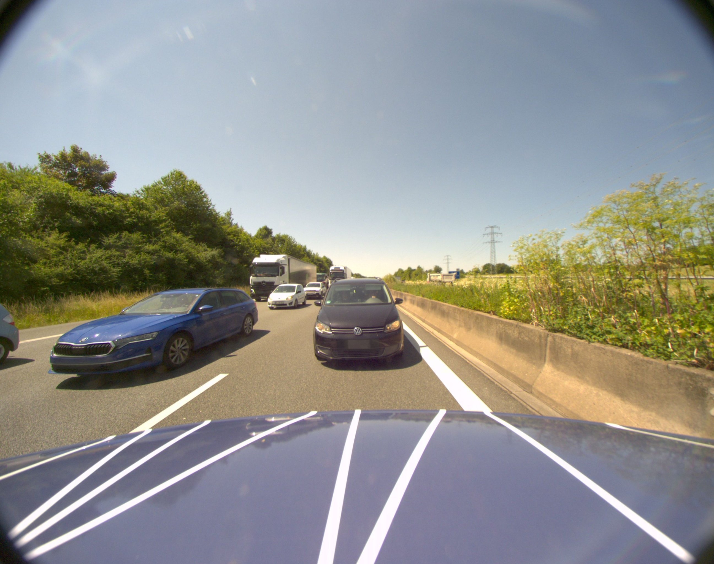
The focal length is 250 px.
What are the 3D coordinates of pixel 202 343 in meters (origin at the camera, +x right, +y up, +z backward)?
(-3.30, -1.25, -5.30)

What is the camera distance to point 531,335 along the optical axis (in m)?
3.87

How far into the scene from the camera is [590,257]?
113 inches

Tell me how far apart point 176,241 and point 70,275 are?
10292 mm

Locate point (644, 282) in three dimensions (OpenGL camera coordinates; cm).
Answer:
(284, 2, -248)

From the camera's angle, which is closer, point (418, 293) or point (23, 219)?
point (418, 293)

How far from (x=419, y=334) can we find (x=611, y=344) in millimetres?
5225

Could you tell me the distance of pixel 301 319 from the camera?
37.7ft

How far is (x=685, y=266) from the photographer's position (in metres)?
2.08

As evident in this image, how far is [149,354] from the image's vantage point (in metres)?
4.11

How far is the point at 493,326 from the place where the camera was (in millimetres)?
4686

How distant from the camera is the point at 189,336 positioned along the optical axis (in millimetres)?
4909

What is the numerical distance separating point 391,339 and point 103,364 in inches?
176

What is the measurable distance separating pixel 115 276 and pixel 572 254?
2407 centimetres

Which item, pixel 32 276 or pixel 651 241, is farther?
pixel 32 276

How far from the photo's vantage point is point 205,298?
5.86m

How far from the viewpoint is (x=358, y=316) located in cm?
495

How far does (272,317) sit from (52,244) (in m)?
15.1

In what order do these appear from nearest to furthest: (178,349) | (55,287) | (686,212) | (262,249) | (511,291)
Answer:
(686,212)
(178,349)
(511,291)
(55,287)
(262,249)

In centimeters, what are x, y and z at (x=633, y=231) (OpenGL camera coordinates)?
(292, 56, -266)

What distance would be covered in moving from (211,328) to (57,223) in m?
20.8

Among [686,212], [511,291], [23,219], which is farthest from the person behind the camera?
[23,219]
